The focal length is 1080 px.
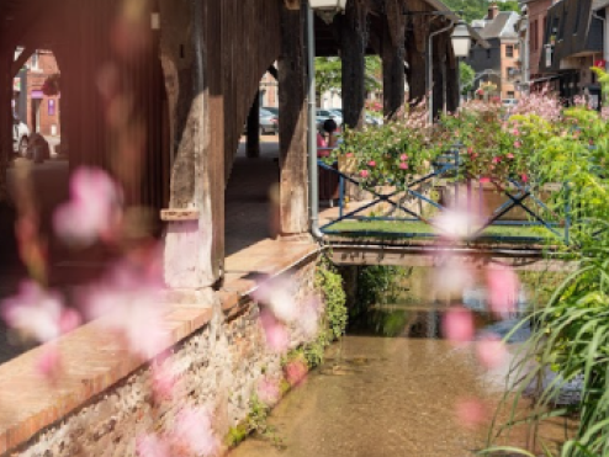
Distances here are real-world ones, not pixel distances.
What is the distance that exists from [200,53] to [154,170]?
7.33ft

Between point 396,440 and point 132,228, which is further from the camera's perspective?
point 132,228

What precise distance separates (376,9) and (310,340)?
7802mm

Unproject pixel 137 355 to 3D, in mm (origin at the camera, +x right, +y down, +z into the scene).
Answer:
(-884, 670, 5741)

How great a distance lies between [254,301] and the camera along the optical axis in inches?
313

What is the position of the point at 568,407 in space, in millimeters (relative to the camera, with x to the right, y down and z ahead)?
(867, 585, 3571)

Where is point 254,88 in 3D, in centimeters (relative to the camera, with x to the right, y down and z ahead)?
(-44, -125, 955)

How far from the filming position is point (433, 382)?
30.7 ft

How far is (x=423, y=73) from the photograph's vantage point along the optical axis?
19532 mm

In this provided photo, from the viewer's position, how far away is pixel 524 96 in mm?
13057

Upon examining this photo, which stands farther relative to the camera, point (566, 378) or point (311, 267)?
point (311, 267)

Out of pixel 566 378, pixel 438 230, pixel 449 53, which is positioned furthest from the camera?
pixel 449 53

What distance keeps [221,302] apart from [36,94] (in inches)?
1378

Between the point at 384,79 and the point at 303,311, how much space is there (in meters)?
7.77

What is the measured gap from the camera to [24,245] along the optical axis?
1006 cm

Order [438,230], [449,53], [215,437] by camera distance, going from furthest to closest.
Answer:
[449,53] → [438,230] → [215,437]

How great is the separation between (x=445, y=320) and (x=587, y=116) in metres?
6.41

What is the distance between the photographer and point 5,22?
13308 mm

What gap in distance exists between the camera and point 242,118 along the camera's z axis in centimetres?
907

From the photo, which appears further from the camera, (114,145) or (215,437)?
(114,145)

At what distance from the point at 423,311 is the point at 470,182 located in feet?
9.05

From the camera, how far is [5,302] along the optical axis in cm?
740

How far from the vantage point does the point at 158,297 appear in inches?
284
